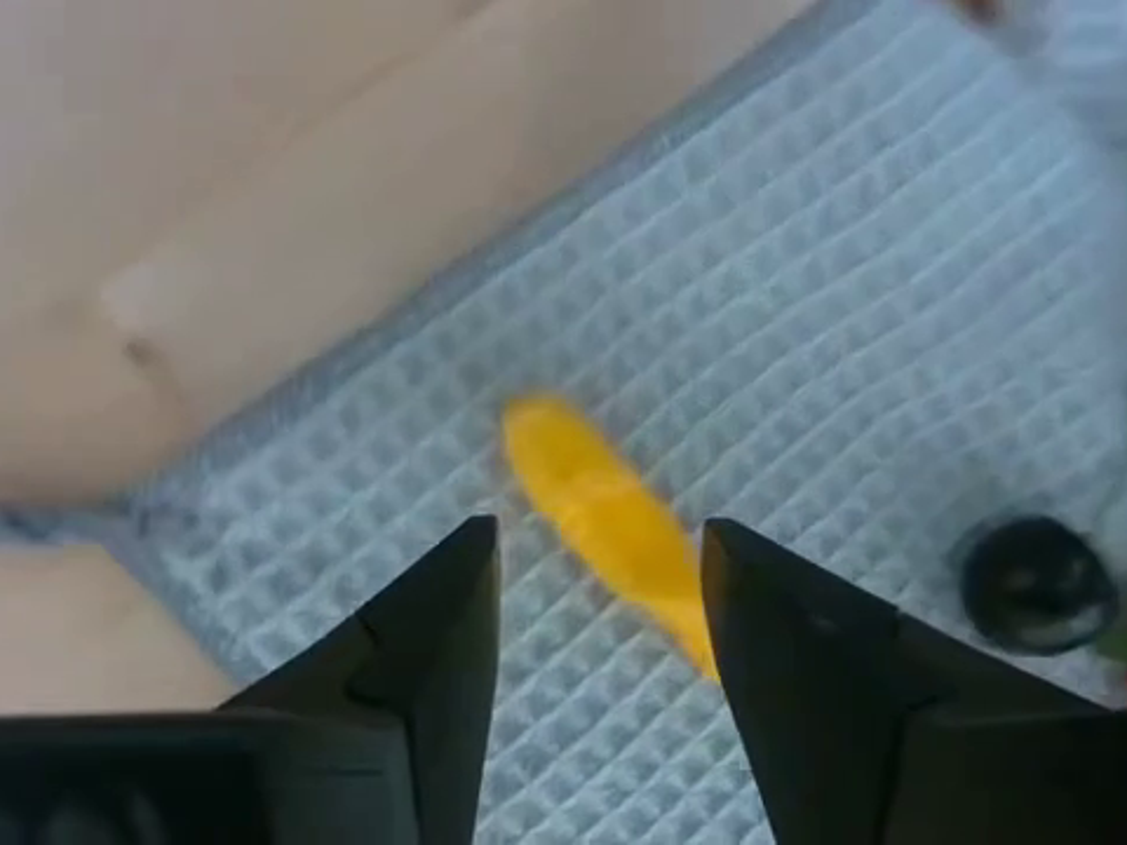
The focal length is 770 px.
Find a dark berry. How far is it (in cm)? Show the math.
Location: (1034, 578)
Edges: (974, 623), (1097, 555)
Apparent size = √((1097 - 974)² + (623 - 555)²) = 141 px
Actual size ≈ 2.5 cm
Depth = focal length × actual size / apparent size = 770 × 2.5 / 141 = 13.7 cm
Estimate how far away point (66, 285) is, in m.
0.118
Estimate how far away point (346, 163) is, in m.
0.127
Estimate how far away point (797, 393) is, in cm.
13.8
